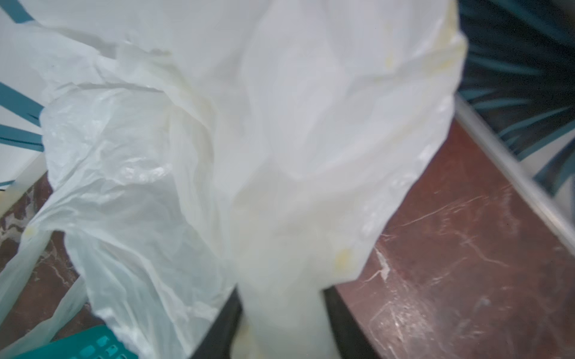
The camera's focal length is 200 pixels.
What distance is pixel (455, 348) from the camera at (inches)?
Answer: Roughly 6.1 inches.
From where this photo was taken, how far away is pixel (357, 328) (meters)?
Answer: Roughly 0.062 meters from the viewpoint.
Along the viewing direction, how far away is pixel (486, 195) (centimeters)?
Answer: 15.7 centimeters from the camera.
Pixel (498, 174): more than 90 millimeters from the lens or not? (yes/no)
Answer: Yes
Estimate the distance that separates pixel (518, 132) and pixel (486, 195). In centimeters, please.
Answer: The distance is about 5.4 centimeters.
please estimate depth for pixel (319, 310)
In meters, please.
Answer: Estimated at 0.078 meters.
